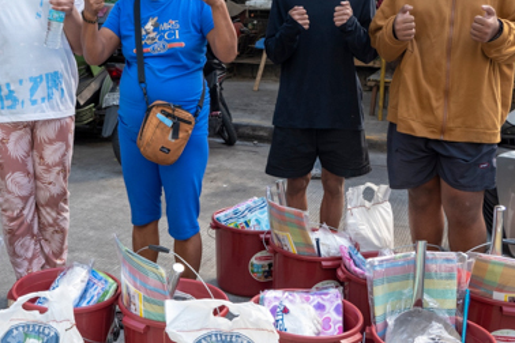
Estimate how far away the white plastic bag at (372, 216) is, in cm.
321.5
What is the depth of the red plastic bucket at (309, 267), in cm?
307.6
